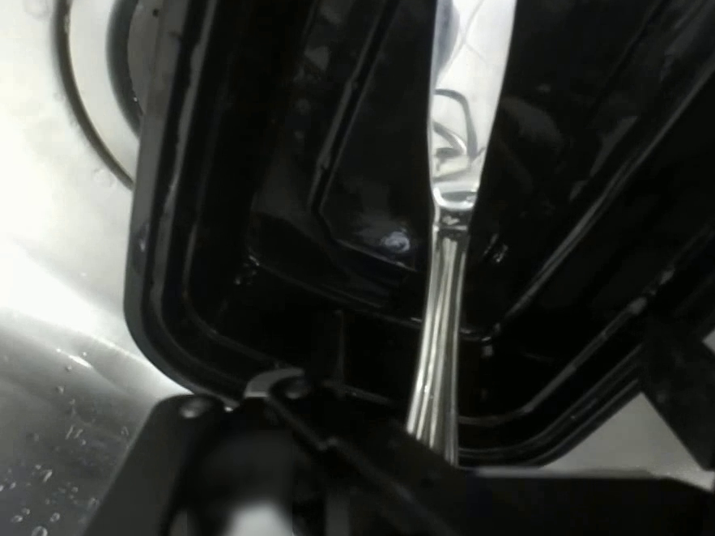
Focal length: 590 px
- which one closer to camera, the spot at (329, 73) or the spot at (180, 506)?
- The spot at (180, 506).
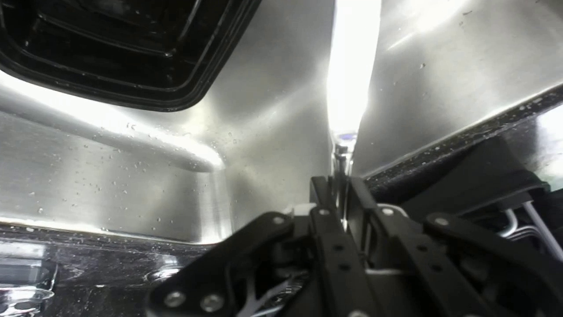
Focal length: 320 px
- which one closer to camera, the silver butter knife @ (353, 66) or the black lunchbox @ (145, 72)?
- The silver butter knife.
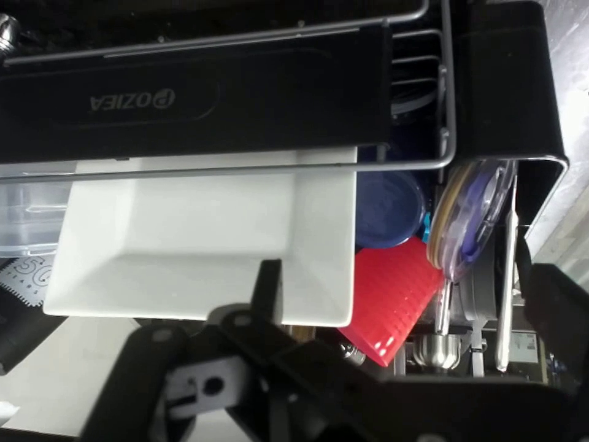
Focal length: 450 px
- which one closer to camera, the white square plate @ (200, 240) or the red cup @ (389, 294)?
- The white square plate.
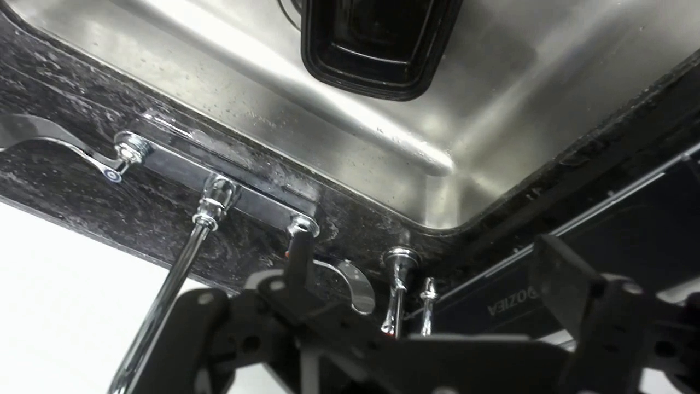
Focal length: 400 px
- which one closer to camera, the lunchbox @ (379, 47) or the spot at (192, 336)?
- The spot at (192, 336).
